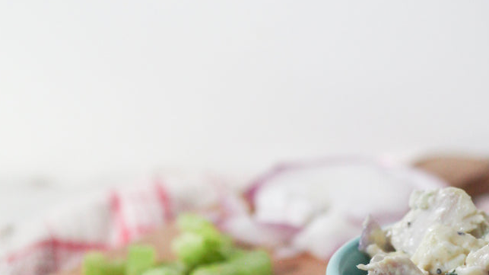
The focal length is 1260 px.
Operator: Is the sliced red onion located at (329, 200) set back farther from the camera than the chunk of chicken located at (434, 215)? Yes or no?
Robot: Yes
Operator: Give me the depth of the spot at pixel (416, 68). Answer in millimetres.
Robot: Around 594 mm
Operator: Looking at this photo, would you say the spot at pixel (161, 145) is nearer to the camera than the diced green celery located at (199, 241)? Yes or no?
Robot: No
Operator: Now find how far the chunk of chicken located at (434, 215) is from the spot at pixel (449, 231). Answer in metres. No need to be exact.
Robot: Around 0.01 m
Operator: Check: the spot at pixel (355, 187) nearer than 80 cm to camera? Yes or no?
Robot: Yes
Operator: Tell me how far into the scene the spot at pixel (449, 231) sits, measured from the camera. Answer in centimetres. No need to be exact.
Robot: Around 32 cm
